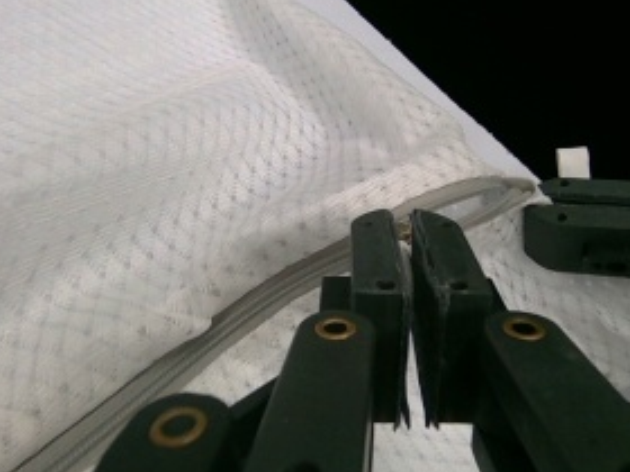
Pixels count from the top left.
Where along the depth axis is the point at 88,77, counting from the camera in inches? Digits only.

6.8

Going by depth from the camera, is the point at 77,82 the nearer one relative to the point at 392,407? Write 1 for yes and 0 for no.

0

Distance of the point at 617,268 from camera < 3 in? Write 1 for yes and 0 for no.

0

